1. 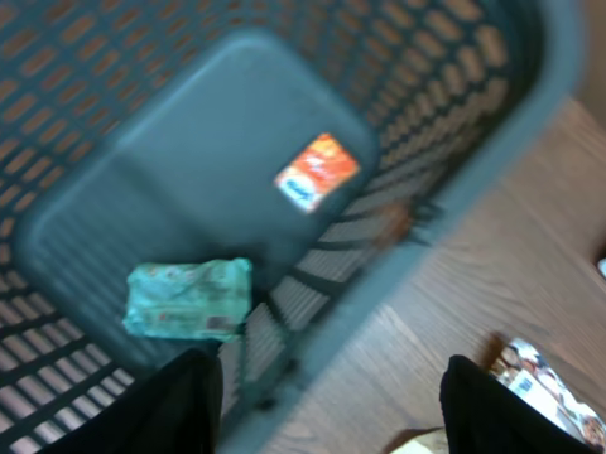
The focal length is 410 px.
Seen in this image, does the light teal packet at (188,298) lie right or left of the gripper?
Left
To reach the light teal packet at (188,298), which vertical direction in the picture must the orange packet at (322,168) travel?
Down
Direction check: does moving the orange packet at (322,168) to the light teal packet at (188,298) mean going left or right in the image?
Left
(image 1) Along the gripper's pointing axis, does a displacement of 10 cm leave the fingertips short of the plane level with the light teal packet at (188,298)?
Yes
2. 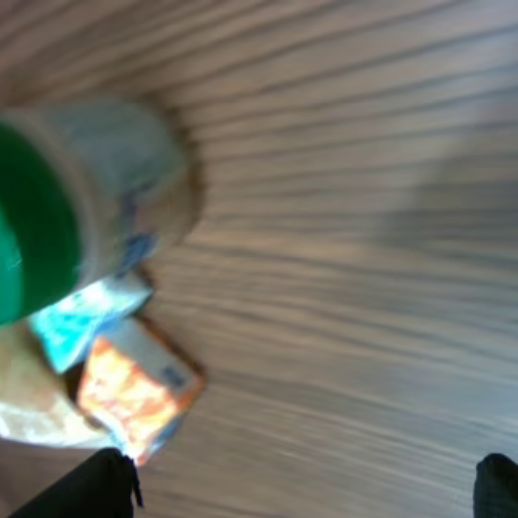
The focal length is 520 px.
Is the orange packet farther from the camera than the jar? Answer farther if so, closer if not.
Farther
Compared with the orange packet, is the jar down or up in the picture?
Up
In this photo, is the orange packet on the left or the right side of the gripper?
Left
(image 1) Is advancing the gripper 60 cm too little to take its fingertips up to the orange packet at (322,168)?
No
